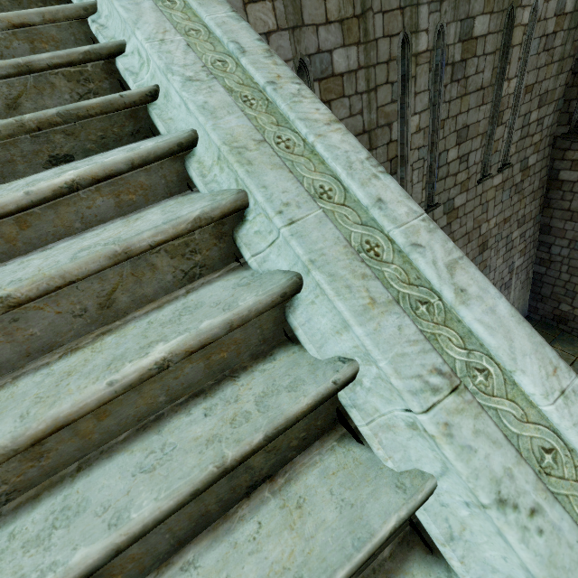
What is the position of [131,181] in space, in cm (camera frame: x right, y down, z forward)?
(-66, -45, 121)

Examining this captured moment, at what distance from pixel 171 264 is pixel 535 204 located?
1303 centimetres

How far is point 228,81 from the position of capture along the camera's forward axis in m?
1.31

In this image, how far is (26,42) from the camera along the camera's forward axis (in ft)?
4.95

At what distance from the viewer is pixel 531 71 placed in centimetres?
732

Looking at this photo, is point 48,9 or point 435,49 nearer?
point 48,9

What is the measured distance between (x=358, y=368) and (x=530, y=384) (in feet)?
1.70

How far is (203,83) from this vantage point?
123cm

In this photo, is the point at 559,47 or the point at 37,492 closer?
the point at 37,492

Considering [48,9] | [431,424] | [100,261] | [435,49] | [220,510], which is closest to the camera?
[431,424]

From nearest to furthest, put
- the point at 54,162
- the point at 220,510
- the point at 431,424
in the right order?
the point at 431,424 → the point at 220,510 → the point at 54,162

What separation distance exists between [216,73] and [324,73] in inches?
162

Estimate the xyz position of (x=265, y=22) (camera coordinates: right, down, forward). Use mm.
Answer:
(-306, -3549, 3844)

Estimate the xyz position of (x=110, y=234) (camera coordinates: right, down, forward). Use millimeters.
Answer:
(-661, -202, 1070)

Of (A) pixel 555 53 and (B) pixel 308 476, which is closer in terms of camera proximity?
(B) pixel 308 476

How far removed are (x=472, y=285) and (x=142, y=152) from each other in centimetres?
137

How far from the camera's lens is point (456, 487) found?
0.83 meters

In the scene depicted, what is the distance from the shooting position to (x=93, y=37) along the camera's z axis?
163cm

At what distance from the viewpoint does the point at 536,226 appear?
34.8ft

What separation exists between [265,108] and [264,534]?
157 cm

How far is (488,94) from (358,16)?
431 centimetres

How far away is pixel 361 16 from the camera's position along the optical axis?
14.7ft

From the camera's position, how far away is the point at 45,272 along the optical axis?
0.91 m
